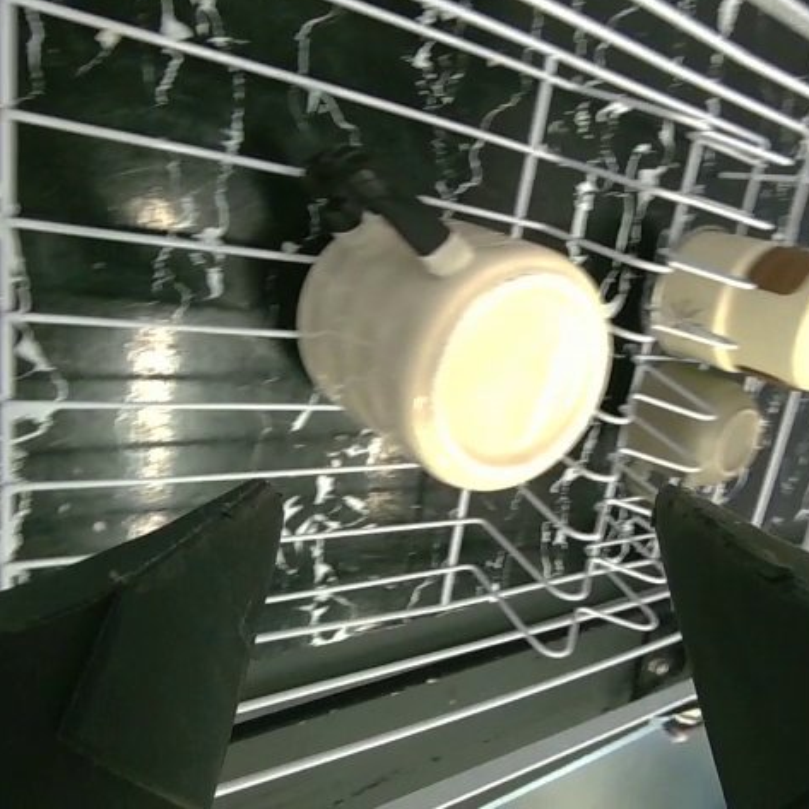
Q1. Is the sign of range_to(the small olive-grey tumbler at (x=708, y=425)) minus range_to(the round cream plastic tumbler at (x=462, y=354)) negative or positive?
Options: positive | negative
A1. positive

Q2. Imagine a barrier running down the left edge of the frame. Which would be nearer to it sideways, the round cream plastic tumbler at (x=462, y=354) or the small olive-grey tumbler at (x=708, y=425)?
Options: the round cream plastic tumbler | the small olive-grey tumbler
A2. the round cream plastic tumbler

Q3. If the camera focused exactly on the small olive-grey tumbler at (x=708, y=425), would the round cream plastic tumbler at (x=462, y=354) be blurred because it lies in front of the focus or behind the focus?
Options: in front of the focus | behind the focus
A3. in front of the focus

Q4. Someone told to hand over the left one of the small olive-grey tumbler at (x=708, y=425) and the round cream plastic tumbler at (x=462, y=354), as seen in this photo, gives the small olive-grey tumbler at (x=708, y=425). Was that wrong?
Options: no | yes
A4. yes

